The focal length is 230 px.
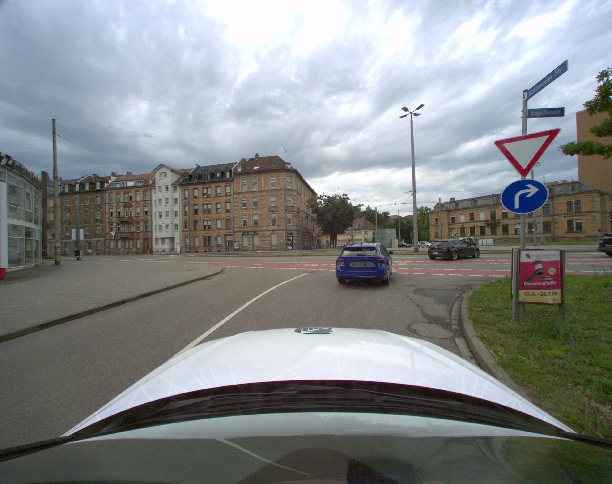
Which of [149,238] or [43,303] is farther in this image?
[149,238]

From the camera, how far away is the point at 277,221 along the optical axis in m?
43.5

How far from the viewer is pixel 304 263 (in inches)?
646

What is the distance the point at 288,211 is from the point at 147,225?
31805mm

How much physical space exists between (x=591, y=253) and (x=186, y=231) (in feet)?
183

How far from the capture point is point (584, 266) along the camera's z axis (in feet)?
33.9

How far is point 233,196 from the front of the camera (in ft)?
149

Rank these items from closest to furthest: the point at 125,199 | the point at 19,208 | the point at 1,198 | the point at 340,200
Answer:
1. the point at 1,198
2. the point at 19,208
3. the point at 340,200
4. the point at 125,199

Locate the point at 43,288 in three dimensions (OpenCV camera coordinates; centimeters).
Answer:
(-1004, 178, 861)

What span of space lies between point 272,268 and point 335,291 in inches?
326

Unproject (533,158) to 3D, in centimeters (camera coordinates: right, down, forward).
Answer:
(381, -138, 390)

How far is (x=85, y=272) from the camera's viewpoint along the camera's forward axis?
47.3 ft

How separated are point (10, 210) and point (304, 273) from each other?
14936 millimetres

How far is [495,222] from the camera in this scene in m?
63.2

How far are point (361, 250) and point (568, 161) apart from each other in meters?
6.19

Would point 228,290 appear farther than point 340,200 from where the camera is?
No

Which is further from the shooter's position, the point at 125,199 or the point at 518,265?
the point at 125,199

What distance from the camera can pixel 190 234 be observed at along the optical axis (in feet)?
156

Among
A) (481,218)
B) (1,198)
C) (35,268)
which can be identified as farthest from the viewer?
(481,218)

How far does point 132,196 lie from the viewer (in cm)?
5070

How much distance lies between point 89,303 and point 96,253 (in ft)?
208

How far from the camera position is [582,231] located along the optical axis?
49.4 meters

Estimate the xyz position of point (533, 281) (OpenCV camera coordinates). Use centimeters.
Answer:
(625, 112, 642)
